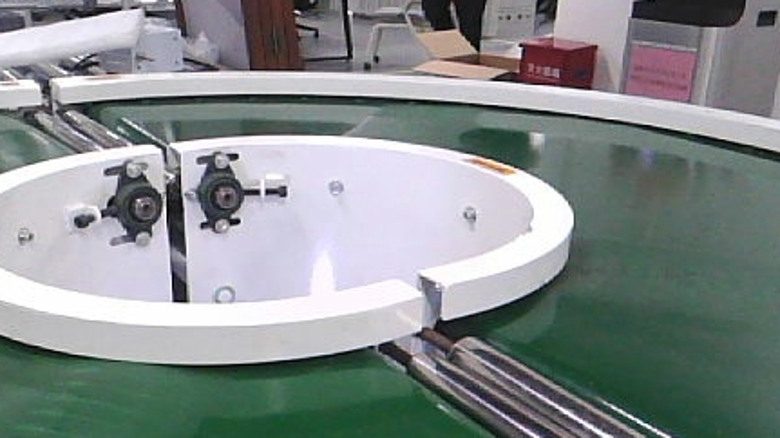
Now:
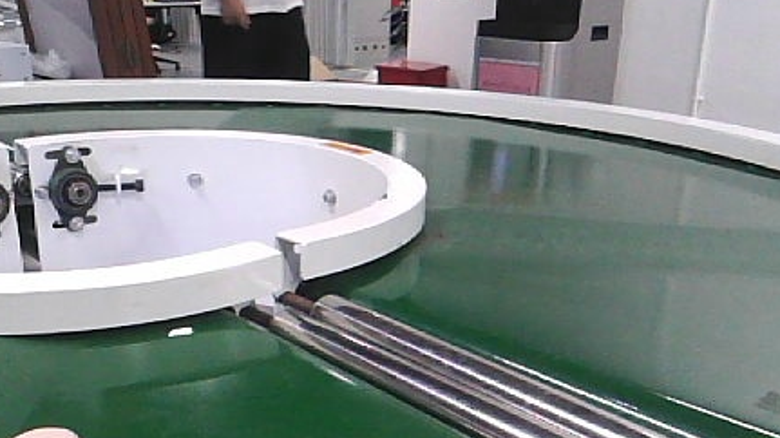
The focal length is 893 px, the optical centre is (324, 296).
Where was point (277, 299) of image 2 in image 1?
[416, 335]
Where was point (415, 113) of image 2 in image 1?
[560, 116]
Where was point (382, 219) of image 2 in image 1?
[526, 260]
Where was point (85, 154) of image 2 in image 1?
[234, 159]
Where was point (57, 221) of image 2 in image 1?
[203, 222]
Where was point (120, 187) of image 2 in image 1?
[264, 192]
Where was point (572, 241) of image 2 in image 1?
[725, 286]
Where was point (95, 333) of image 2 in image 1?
[242, 366]
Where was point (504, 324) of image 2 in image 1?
[647, 384]
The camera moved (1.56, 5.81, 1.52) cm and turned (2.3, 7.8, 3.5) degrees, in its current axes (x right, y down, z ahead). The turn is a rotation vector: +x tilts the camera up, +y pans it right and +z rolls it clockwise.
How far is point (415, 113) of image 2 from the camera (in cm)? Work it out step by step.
Same point in image 1: (560, 116)
Lens distortion: small
Without the rotation = (560, 116) rotated by (-2.3, -7.8, -3.5) degrees = (423, 147)
Parallax in y = 147 − 113 = 34 px
Pixels from centre = 147 − 296 = -149 px
Depth = (focal length × move down − pixels from centre × move ahead) ÷ parallax = (893 × 5.81 − (-149) × 1.52) ÷ 34 = (5188.33 − (-226.48)) ÷ 34 = 5414.81 ÷ 34 = 159.3 cm
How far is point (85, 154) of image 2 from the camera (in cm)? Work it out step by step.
Same point in image 1: (234, 159)
Lens distortion: small
Without the rotation = (234, 159) rotated by (-2.3, -7.8, -3.5) degrees = (102, 202)
Parallax in y = 202 − 154 = 48 px
Pixels from centre = 202 − 296 = -94 px
Depth = (focal length × move down − pixels from centre × move ahead) ÷ parallax = (893 × 5.81 − (-94) × 1.52) ÷ 48 = (5188.33 − (-142.88)) ÷ 48 = 5331.21 ÷ 48 = 111.1 cm
